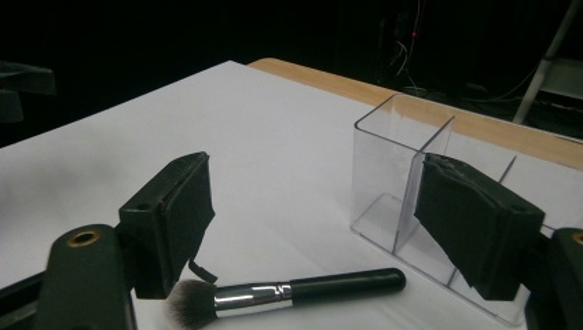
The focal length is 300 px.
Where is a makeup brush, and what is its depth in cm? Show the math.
Pixel: (201, 301)
Edge pixels: (169, 305), (394, 292)
Span in the image = √((394 − 169)² + (305 − 292)²) = 225 px
Physical span ≈ 15.6 cm
Distance from the camera = focal length × physical span / span in the image = 300 × 15.6 / 225 = 20.8 cm
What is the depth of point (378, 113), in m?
0.208
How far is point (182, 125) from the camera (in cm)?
41.2
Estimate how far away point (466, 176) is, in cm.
8.1
